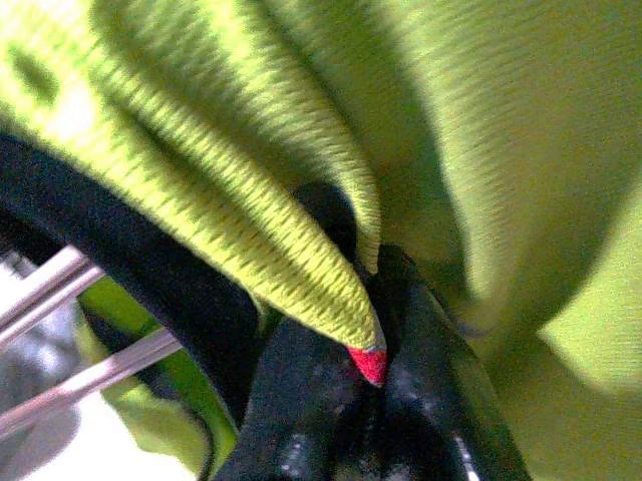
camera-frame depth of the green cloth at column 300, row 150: 2.4 inches
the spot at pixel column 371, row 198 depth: 2.4 inches
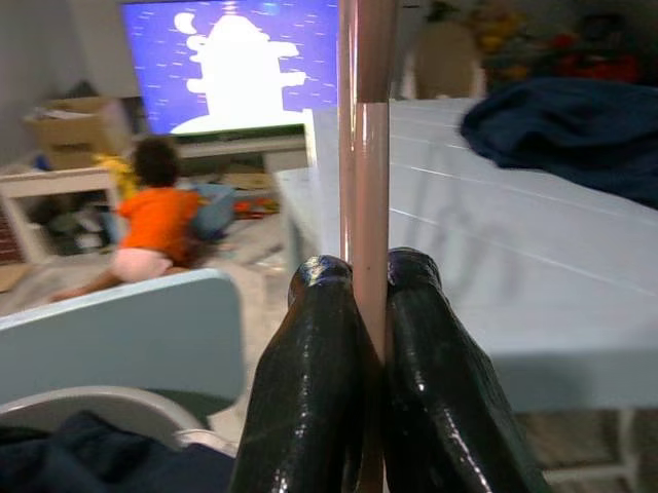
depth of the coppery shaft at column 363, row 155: 3.0 inches
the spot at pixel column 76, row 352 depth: 17.1 inches
